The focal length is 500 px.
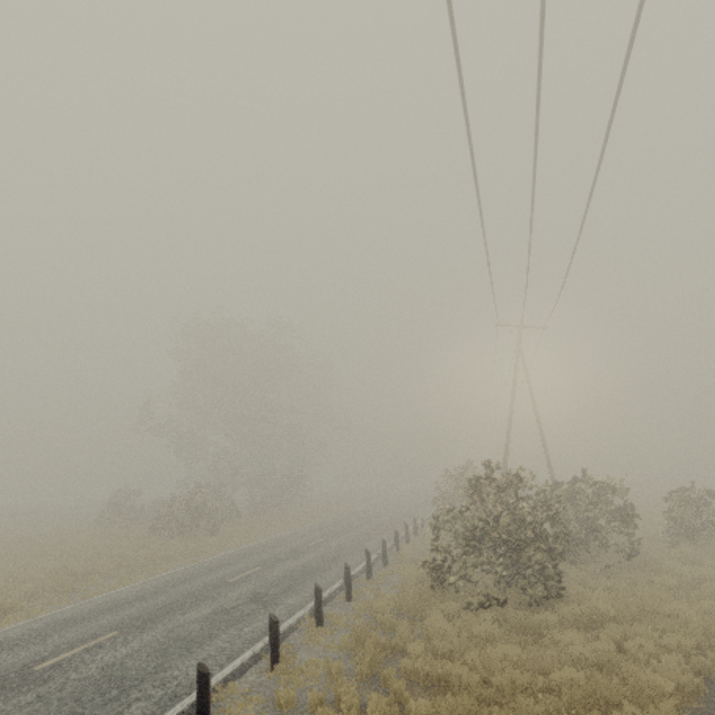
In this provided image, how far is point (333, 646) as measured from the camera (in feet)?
34.7

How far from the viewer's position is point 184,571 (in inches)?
739

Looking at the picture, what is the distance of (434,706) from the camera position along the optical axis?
307 inches

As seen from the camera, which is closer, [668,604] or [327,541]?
[668,604]

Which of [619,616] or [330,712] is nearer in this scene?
[330,712]

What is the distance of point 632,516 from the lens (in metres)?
17.2

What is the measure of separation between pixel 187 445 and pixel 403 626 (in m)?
33.8

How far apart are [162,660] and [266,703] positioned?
8.98 ft

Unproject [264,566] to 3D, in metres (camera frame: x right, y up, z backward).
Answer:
(-3.54, -8.00, -18.57)

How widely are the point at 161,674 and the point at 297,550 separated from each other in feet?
43.2

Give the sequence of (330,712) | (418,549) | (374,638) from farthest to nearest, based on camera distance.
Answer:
1. (418,549)
2. (374,638)
3. (330,712)

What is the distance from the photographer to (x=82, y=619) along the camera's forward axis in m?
12.6

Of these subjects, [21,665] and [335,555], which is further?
[335,555]

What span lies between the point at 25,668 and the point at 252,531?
21483 millimetres

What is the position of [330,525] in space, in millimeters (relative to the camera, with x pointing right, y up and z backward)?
(-1741, -10693, -30978)

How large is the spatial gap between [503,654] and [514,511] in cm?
468

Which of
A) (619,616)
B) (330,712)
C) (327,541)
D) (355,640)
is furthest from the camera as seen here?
(327,541)
